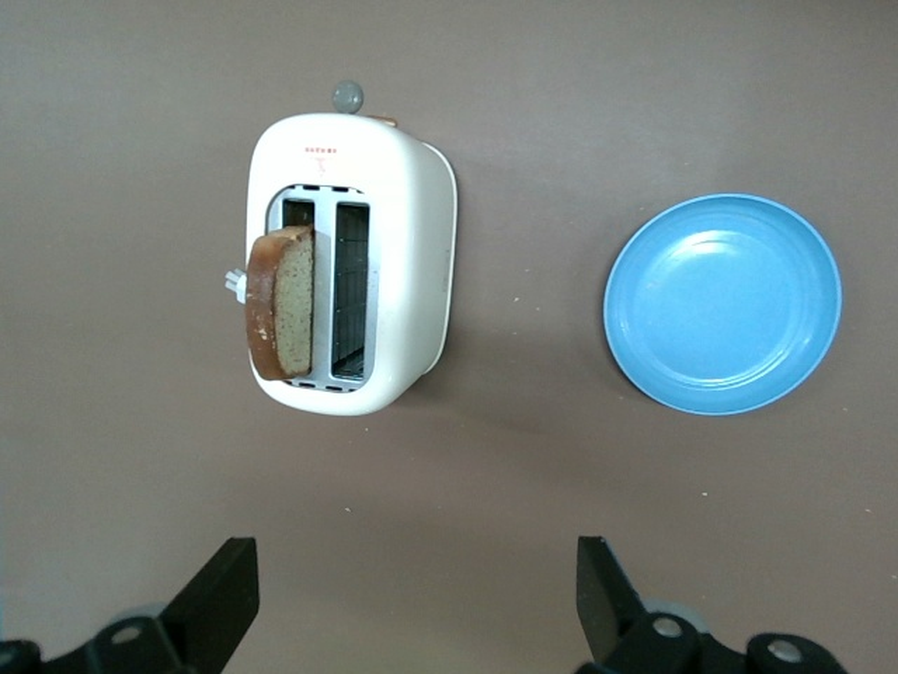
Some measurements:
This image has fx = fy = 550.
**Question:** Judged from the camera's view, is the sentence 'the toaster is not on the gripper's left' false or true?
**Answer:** false

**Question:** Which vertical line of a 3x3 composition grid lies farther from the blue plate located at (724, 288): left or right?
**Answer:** left

